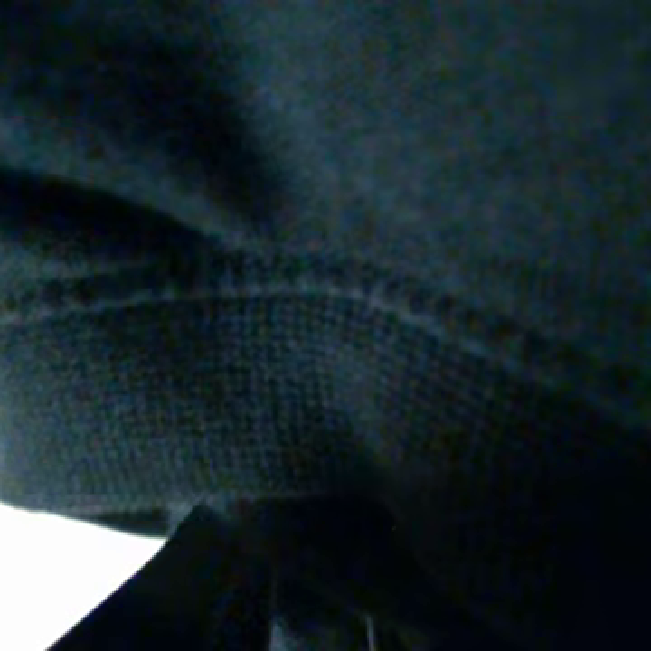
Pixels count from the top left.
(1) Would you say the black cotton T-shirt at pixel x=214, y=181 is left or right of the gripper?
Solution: left
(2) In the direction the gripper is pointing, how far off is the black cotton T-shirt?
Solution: 23 mm
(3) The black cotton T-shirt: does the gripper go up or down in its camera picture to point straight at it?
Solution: up
